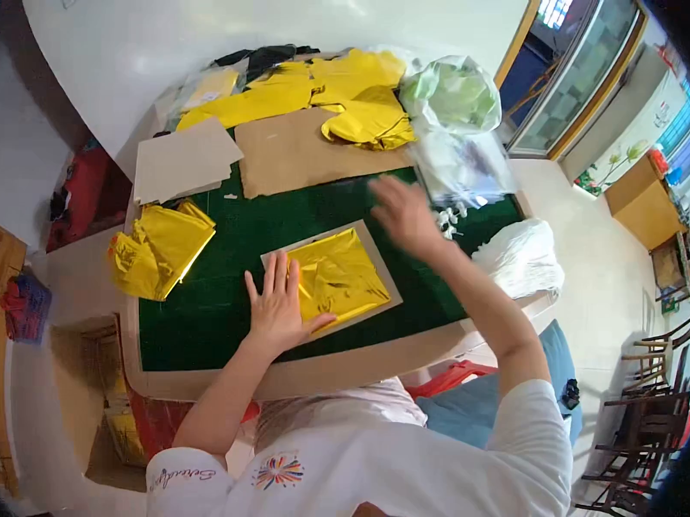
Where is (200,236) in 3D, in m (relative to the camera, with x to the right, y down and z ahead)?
(-0.255, -0.039, 0.417)

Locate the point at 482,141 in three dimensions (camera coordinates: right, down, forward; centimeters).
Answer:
(35.2, -29.3, 55.8)

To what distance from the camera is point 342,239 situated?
1.475 ft

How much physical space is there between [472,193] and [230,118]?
590mm

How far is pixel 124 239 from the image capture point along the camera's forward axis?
1.304 feet

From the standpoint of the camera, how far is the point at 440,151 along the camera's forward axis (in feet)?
1.80

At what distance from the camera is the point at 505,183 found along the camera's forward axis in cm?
52.5

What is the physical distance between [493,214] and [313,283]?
1.357 feet

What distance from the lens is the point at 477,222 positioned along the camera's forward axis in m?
0.50

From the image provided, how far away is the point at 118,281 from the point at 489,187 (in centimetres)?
79.9

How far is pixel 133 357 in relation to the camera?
33.6 cm

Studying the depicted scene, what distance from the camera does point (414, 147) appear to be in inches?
21.87

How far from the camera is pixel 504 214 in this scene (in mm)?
516

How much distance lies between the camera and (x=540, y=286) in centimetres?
44.5

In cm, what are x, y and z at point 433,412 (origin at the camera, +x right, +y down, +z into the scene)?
(22.5, 37.7, 54.4)

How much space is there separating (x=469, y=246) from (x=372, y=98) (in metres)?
0.46
